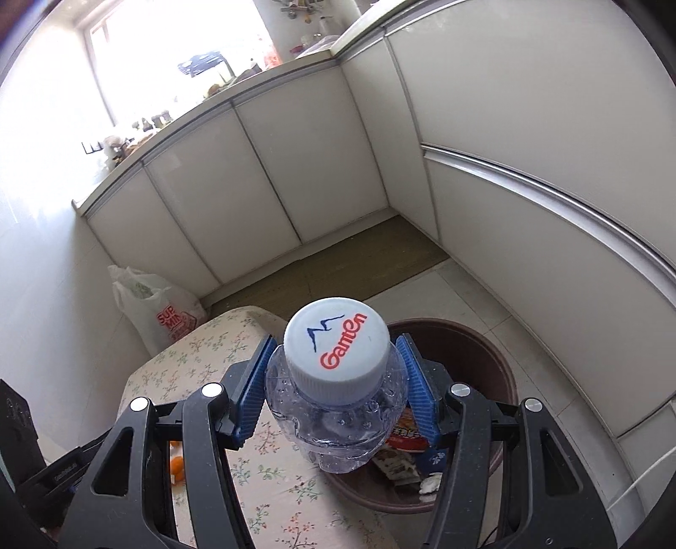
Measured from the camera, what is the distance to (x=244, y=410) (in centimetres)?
7.1

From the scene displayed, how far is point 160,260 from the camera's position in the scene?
0.919 m

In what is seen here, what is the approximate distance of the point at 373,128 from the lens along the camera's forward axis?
0.797 meters

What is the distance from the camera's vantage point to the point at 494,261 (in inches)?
19.94

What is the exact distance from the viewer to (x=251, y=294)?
1091mm

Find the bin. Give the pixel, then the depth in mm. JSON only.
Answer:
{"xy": [477, 359], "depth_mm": 307}

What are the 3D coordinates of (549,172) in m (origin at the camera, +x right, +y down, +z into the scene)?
(0.295, -0.144, 0.251)

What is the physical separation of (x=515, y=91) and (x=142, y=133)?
5.588 feet

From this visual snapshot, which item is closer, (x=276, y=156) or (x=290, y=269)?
(x=276, y=156)

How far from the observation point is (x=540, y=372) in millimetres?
432

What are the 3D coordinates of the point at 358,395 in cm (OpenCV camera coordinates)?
(0.7, 4.1, 8.2)

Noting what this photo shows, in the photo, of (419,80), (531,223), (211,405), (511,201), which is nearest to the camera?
(211,405)

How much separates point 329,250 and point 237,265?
15.87 inches

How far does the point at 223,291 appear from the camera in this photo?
109.8cm

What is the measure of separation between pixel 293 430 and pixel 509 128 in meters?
0.441

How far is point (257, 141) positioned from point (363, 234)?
0.592m

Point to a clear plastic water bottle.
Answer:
(338, 418)

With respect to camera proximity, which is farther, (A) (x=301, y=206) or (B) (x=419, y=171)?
(A) (x=301, y=206)

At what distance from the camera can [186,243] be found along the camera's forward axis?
0.925 metres
